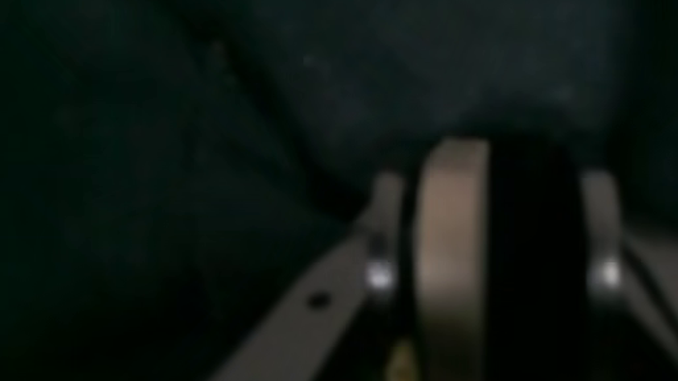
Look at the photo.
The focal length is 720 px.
Prompt: Can you see whether pixel (643, 202) or pixel (82, 3) is farther from the camera?
A: pixel (643, 202)
B: pixel (82, 3)
Response: B

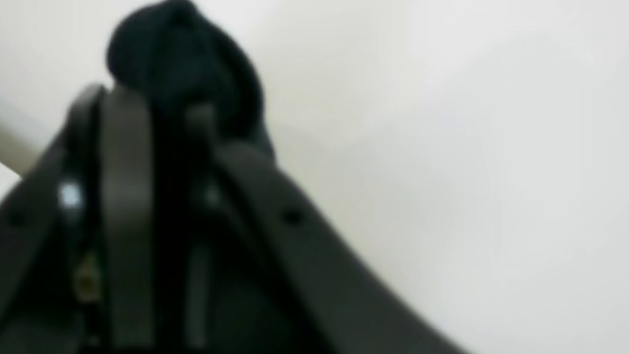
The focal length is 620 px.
Prompt: Can you see whether pixel (105, 232) or pixel (508, 250) is farther from the camera?
A: pixel (508, 250)
B: pixel (105, 232)
Response: A

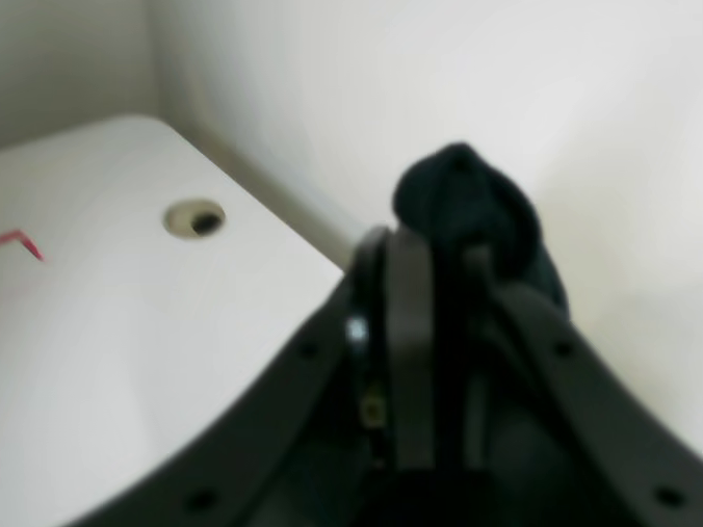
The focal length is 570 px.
Prompt: Can you see whether pixel (566, 386) or pixel (363, 164) is farther from the camera?
A: pixel (566, 386)
B: pixel (363, 164)
Response: B

